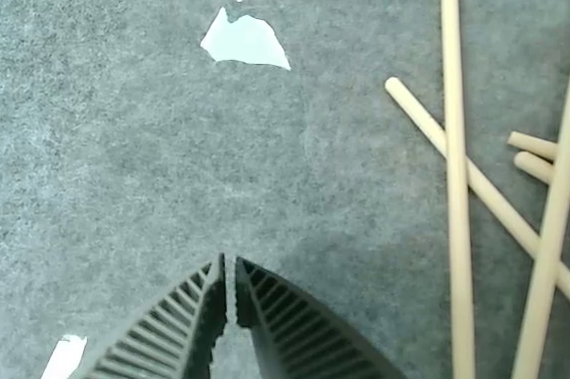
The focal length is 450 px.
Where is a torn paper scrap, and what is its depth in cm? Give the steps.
Position in the image: (248, 39)
Opposite edges: (208, 30), (284, 54)
Apparent span = sqrt((284 - 208)^2 + (54 - 30)^2) = 80 px
Real span: about 3.0 cm
Distance = focal length * real span / apparent span = 450 * 3.0 / 80 = 16.9 cm
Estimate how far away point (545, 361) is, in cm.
12.7
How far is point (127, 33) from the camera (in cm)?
17.2
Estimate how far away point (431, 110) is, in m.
0.145
